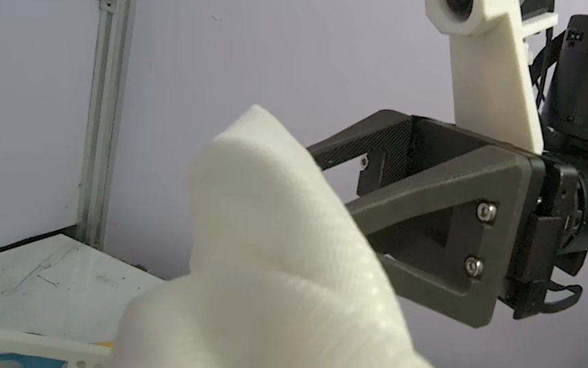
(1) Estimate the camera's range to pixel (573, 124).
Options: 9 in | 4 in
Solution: 9 in
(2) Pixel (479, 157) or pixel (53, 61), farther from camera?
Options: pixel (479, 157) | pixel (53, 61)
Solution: pixel (53, 61)
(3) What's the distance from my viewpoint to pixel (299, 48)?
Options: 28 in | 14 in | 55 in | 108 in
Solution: 28 in
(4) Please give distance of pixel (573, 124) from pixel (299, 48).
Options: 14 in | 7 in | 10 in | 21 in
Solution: 21 in
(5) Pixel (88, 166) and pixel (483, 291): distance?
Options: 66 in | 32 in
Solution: 32 in
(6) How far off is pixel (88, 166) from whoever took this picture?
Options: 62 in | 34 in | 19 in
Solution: 34 in
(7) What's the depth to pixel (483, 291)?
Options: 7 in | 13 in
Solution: 7 in
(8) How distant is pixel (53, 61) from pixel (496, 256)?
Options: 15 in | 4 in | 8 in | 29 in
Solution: 29 in
